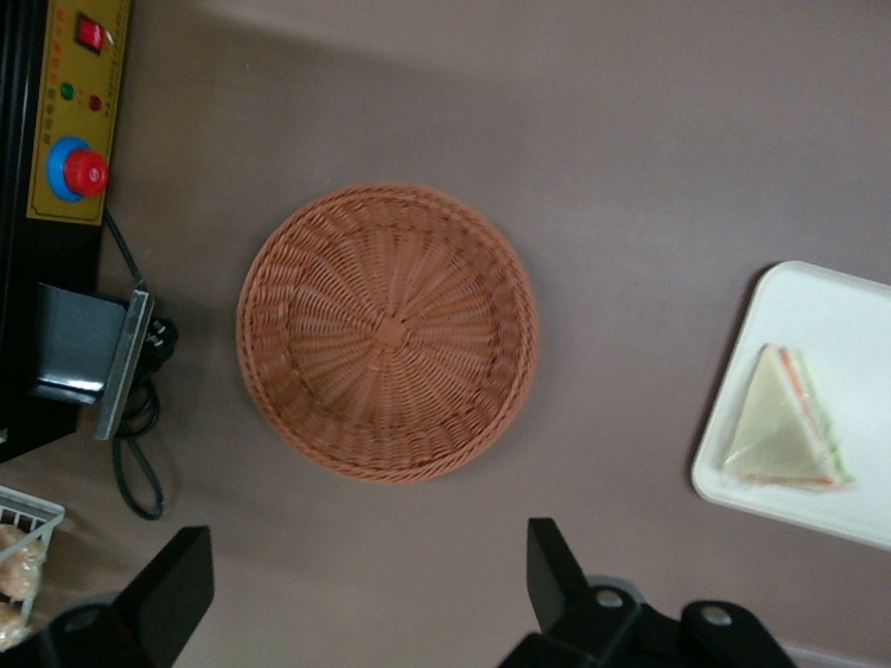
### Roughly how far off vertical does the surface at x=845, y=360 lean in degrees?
90

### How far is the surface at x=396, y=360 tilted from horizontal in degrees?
1

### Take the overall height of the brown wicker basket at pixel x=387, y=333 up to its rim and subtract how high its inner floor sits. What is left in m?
0.043

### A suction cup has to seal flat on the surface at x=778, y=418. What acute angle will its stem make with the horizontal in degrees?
89

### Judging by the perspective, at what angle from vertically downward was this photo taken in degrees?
8

